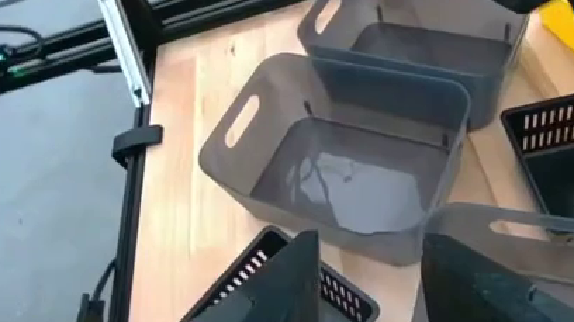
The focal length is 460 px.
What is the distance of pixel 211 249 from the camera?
17.23 inches

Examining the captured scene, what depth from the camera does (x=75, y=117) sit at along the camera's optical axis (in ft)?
6.956

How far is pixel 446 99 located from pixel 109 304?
0.353 metres

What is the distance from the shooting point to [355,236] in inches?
13.58

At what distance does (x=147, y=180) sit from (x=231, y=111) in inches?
6.01

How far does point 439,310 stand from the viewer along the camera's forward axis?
9.0 cm

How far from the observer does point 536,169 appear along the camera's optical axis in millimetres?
376

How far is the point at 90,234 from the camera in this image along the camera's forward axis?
5.498 feet

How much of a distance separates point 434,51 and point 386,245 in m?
0.251

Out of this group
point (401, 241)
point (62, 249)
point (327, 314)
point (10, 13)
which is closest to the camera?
point (401, 241)

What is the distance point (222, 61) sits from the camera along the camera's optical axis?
597 mm

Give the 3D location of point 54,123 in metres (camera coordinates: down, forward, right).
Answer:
(-0.168, 2.147, -1.028)

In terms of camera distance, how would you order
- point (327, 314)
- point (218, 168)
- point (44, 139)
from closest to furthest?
point (327, 314)
point (218, 168)
point (44, 139)

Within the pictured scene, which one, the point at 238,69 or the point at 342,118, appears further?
the point at 238,69

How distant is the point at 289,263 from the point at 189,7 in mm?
643

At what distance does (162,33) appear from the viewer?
25.68 inches

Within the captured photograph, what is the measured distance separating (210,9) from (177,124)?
0.195 meters

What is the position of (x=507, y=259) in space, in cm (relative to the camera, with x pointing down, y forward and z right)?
(7.5, 33.3, 16.8)

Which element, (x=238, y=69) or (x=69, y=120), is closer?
(x=238, y=69)

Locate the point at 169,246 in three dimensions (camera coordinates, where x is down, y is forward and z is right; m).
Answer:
(0.083, 0.454, -0.112)

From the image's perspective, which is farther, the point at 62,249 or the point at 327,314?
the point at 62,249

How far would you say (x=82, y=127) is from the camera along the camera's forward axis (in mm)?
2063

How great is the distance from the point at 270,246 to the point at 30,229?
1.709 metres
